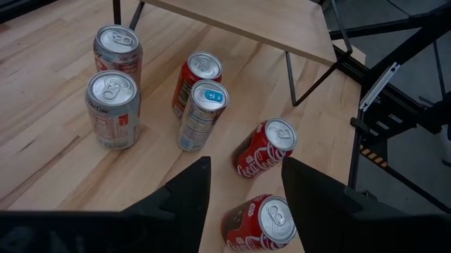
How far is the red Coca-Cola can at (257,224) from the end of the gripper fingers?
Approximately 17.8 cm.
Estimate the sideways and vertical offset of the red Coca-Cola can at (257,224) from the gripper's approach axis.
Right by 2.5 cm, down by 13.7 cm.
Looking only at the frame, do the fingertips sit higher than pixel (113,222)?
Yes.
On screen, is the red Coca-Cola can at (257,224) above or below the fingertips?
Below.
